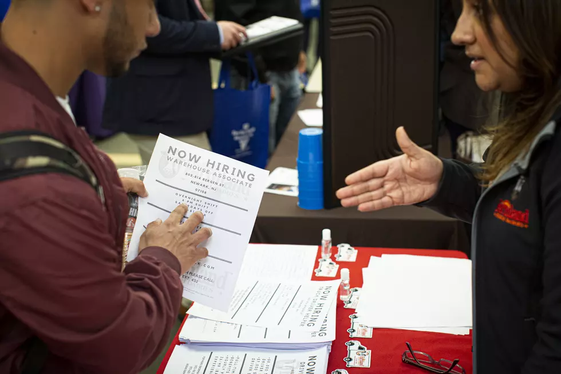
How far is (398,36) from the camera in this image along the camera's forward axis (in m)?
1.80

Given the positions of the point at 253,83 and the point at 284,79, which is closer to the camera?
the point at 253,83

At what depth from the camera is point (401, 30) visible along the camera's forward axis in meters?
1.79

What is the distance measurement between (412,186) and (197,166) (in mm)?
574

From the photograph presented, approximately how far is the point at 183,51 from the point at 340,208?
34.5 inches

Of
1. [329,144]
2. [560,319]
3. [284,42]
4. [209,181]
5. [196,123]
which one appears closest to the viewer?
[560,319]

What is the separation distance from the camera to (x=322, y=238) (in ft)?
5.98

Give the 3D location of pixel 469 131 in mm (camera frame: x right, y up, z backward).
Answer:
(808, 238, -2436)

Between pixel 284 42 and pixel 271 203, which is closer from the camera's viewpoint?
pixel 271 203

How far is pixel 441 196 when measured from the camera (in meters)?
1.33

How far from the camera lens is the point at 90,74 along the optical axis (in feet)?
14.0

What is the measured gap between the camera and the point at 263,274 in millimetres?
1471

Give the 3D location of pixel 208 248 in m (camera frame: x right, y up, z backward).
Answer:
(-0.13, -0.11, -1.05)

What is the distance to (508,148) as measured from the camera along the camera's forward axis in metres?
1.09

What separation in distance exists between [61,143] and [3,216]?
0.11 metres

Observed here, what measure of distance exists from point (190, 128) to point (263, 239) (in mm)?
691

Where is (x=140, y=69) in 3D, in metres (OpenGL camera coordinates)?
(-0.54, 0.45, -2.19)

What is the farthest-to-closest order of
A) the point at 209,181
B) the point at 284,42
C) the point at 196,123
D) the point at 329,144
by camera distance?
the point at 284,42 → the point at 196,123 → the point at 329,144 → the point at 209,181

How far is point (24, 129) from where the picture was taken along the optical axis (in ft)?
2.19

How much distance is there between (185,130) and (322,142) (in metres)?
0.71

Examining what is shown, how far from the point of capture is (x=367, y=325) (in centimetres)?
125

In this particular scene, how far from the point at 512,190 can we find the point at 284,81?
2865mm

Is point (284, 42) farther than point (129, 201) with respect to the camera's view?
Yes
